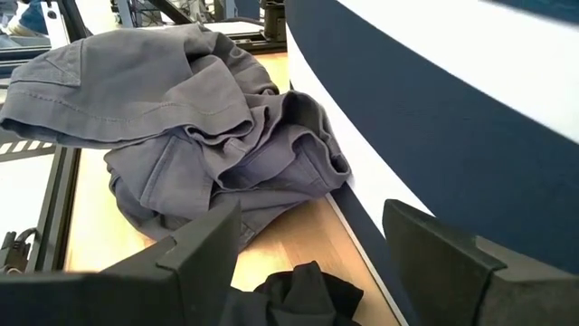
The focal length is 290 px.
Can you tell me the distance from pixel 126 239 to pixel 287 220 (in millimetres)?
160

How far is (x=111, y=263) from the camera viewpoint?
26.6cm

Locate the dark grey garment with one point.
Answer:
(181, 118)

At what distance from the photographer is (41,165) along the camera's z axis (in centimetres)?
35.1

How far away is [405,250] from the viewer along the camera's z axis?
0.09m

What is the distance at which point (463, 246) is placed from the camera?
69mm

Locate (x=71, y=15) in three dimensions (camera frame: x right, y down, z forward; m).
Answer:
(-0.333, -0.225, 0.441)

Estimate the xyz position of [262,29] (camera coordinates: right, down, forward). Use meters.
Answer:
(-0.059, -0.294, 0.638)

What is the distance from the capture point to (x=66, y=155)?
361 mm

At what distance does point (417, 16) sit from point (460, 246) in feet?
0.37

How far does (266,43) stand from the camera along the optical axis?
594 millimetres

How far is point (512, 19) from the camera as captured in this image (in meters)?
0.10

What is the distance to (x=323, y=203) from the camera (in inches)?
13.10

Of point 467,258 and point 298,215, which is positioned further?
point 298,215

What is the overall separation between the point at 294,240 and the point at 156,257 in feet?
0.80

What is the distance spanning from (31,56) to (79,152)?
10.46 inches

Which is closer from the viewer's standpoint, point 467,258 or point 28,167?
point 467,258

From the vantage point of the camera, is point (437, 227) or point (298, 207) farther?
point (298, 207)
